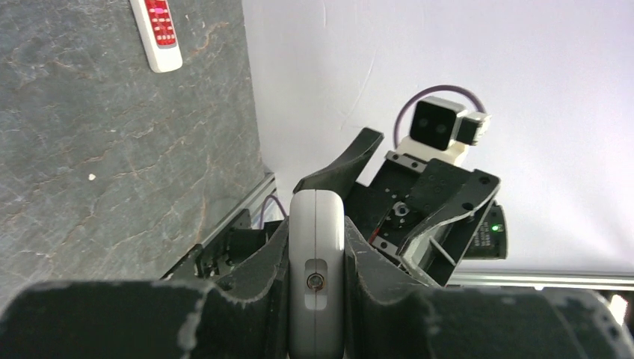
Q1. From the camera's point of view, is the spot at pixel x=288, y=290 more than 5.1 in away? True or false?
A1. false

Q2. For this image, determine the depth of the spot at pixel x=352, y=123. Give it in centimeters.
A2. 77.7 cm

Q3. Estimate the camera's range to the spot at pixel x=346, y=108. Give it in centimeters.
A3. 76.7 cm

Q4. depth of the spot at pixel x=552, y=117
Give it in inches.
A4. 27.6 in

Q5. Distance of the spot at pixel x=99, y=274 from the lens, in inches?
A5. 12.3 in

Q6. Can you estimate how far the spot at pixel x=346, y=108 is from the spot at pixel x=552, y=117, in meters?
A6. 0.456 m

